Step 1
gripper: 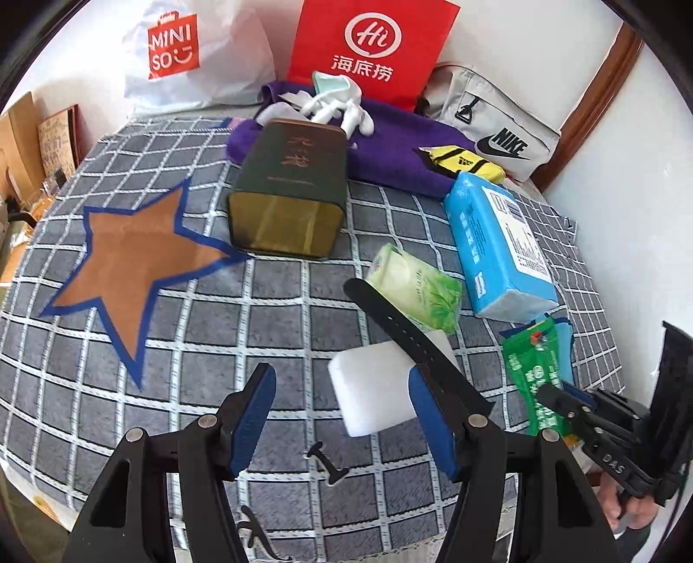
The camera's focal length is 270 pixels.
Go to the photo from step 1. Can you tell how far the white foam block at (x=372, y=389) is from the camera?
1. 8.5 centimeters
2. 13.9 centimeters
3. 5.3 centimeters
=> 2
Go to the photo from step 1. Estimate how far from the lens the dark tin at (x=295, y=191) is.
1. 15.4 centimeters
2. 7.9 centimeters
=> 1
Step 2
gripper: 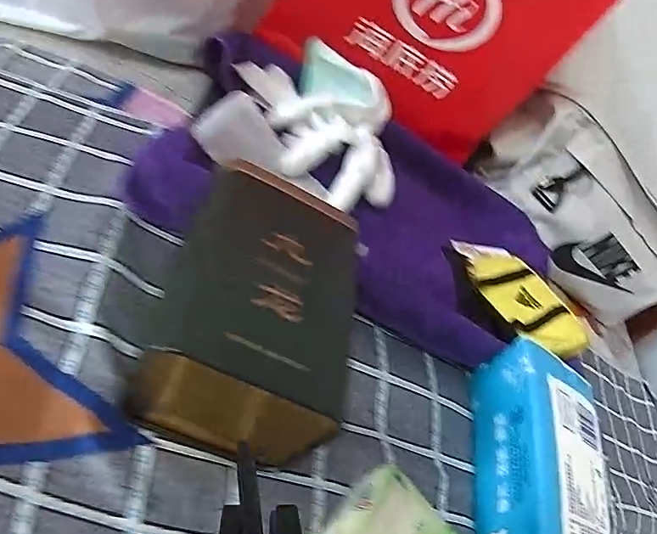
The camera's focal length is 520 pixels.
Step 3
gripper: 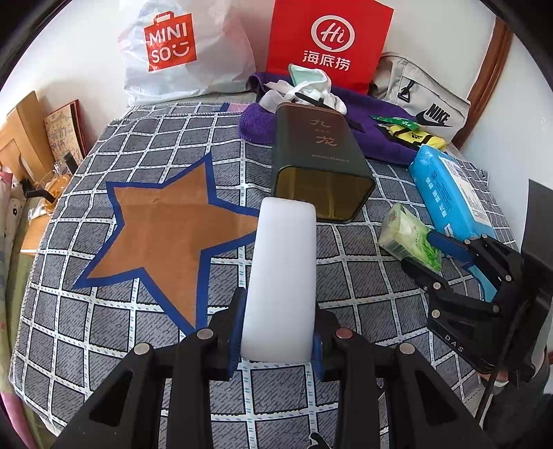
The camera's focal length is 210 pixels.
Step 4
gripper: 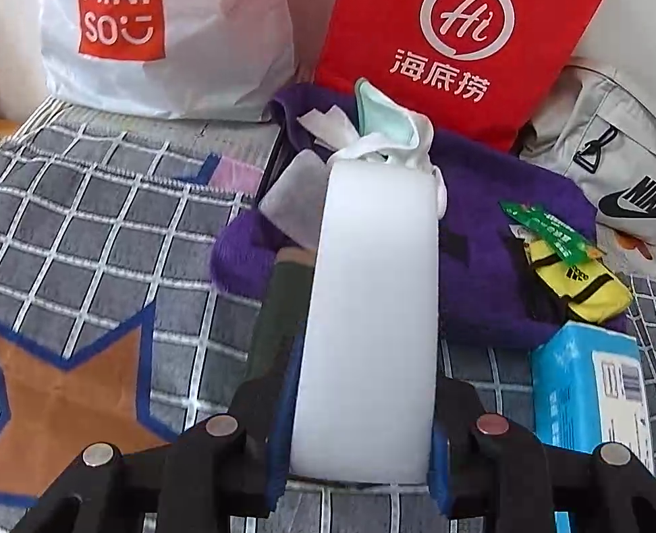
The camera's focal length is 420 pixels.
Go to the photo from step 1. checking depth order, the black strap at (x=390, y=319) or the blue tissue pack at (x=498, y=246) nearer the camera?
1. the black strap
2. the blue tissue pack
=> 1
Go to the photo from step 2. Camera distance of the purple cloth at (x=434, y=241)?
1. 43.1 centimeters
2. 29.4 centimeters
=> 1
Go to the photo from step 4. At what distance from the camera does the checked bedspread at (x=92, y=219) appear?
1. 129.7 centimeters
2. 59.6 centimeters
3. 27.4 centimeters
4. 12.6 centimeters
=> 3
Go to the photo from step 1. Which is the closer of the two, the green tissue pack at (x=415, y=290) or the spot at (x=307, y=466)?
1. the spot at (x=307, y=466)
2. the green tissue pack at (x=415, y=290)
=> 1
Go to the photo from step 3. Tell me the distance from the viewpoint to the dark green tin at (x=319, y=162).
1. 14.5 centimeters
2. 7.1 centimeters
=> 1
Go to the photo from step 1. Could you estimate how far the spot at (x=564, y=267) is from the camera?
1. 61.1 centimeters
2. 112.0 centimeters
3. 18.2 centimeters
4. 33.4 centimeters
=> 4
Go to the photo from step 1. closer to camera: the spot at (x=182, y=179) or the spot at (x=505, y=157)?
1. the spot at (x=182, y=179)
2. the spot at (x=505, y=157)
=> 1
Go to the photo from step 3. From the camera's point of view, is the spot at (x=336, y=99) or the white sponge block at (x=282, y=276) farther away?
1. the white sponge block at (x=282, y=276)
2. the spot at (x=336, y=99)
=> 2
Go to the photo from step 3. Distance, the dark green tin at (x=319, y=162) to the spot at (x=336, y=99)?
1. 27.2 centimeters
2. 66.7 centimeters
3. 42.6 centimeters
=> 1
